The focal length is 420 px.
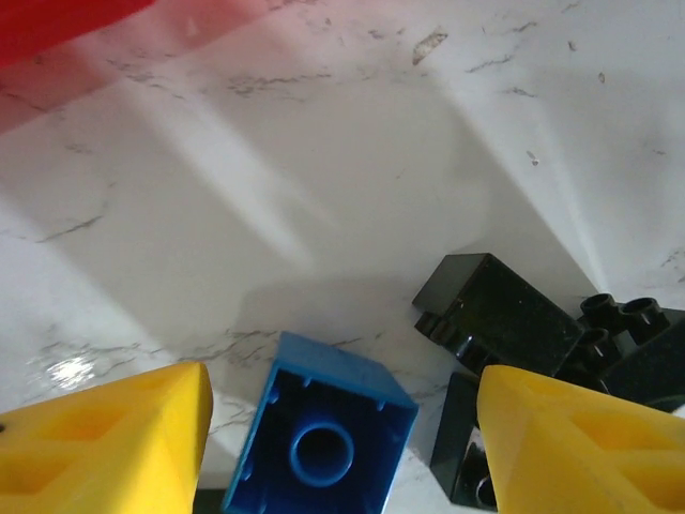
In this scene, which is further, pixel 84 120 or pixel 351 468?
pixel 84 120

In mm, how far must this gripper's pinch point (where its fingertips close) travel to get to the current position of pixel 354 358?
25

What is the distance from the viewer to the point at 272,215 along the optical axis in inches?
4.96

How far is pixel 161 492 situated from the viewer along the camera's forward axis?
0.072 metres

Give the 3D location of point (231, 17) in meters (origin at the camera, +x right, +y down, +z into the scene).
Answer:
(-0.033, -0.072, 0.126)

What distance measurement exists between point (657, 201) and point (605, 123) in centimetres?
3.2

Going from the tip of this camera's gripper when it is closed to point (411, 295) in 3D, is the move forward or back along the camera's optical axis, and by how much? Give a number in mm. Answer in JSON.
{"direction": "forward", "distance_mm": 35}

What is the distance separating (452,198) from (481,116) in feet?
0.093

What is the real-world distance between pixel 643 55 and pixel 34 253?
0.202 metres

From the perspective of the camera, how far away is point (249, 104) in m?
0.126

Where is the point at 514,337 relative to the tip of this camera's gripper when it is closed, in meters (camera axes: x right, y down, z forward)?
(0.040, -0.010, 0.004)

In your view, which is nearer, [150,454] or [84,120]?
[150,454]

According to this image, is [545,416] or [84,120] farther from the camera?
[84,120]

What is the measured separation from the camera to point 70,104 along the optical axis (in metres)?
0.121

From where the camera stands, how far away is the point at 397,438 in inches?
3.43

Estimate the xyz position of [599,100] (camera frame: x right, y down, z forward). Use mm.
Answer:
(86, -51, 137)

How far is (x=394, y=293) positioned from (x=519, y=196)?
5.1cm

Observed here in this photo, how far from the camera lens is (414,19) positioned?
0.131 metres

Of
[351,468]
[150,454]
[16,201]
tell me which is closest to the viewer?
[150,454]

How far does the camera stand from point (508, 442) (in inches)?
3.14

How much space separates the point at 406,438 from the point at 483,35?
4.82 inches

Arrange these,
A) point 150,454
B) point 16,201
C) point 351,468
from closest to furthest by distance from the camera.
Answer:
point 150,454 < point 351,468 < point 16,201

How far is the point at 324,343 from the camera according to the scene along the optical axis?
0.127 metres

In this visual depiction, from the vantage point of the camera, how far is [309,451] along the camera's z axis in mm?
90

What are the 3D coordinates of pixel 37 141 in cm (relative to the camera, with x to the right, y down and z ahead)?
(-8.7, -3.3, 12.0)

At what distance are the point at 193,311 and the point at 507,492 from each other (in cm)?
9.2

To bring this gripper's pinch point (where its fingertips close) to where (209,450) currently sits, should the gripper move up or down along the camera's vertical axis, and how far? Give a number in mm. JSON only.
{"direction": "down", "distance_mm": 28}
